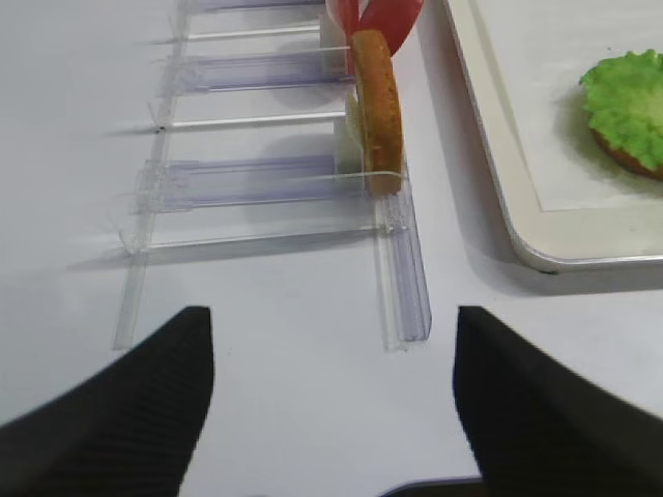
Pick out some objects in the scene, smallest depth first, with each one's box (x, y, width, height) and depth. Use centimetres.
1. brown burger patty: [351, 30, 53, 165], 26.8 cm
2. white tray: [446, 0, 217, 272], 32.1 cm
3. brown burger patty: [590, 129, 73, 51], 33.5 cm
4. green lettuce: [581, 50, 82, 121], 35.3 cm
5. clear acrylic rack: [114, 0, 317, 349], 35.7 cm

